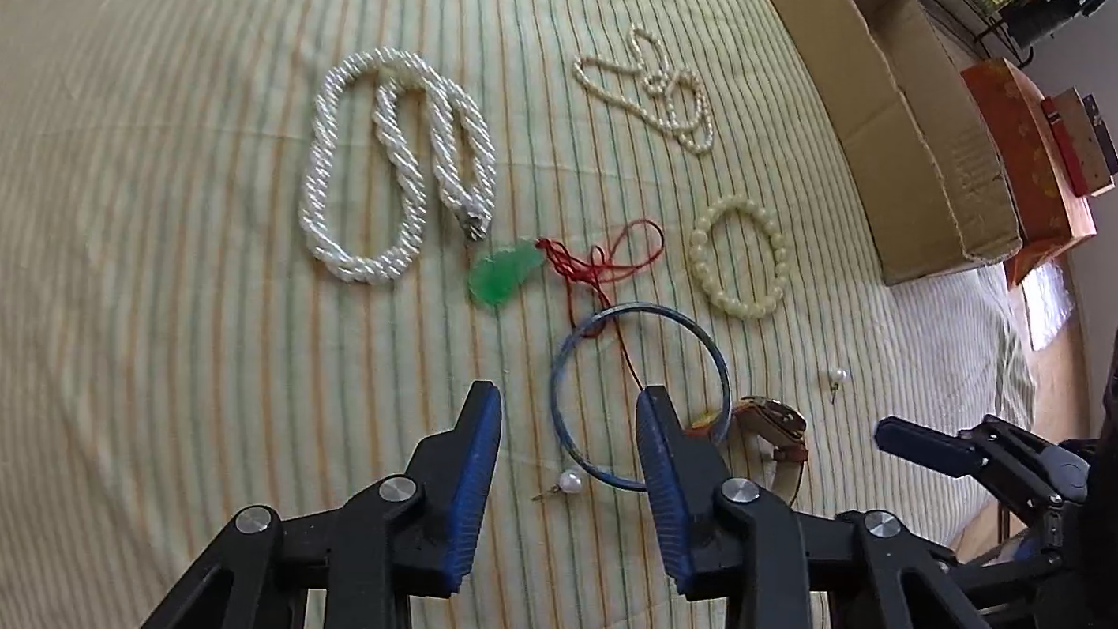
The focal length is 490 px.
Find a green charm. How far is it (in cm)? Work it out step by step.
Pixel: (494, 280)
Edges: (474, 300), (532, 241)
Apparent size = √((532 − 474)² + (300 − 241)²) = 83 px
Actual size ≈ 3.0 cm
Depth = focal length × actual size ÷ apparent size = 490 × 3.0 ÷ 83 = 17.7 cm
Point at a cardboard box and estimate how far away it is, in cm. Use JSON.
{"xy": [924, 162], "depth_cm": 21.3}
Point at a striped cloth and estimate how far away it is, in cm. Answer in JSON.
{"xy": [178, 416], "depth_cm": 11.9}
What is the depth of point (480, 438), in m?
0.095
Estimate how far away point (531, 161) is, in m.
0.190
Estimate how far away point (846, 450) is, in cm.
21.1
